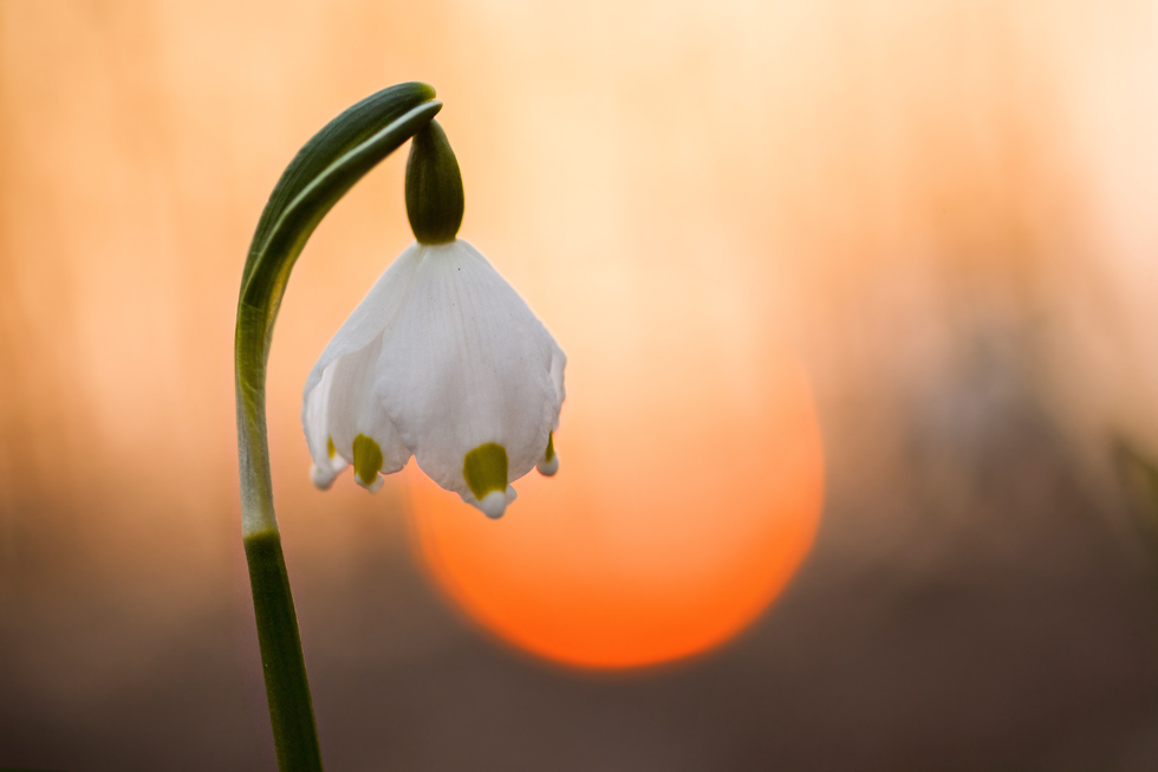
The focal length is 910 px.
Calculate the distance from the drooping flower head seen at 436,362 to the curved green stem seen at 253,352. Answer in a sentence.
=> The drooping flower head seen at 436,362 and the curved green stem seen at 253,352 are 1.4 cm apart.
Depth reading at the white petal seen at 467,368? Answer in a sentence.
=> The white petal seen at 467,368 is at a depth of 7.3 cm.
How far away does the drooping flower head sit from the point where this was shot? Answer in a sentence.
=> The drooping flower head sits 7.2 cm from the camera.
Compute the depth of the curved green stem seen at 253,352 in camera coordinates. Answer in a sentence.
=> The estimated depth of the curved green stem seen at 253,352 from the camera is 7.0 cm.
Using depth, how far is the surface at 272,610 from the white petal seen at 467,368? Answer in a sentence.
=> The white petal seen at 467,368 lies at a distance from the surface at 272,610 of about 2.3 cm.
I'm checking: the surface at 502,315 further than 13 cm from the camera?
=> No
What's the distance from my viewpoint to the surface at 253,403? Answer in a sentence.
=> The surface at 253,403 lies at roughly 7.0 cm from the camera.
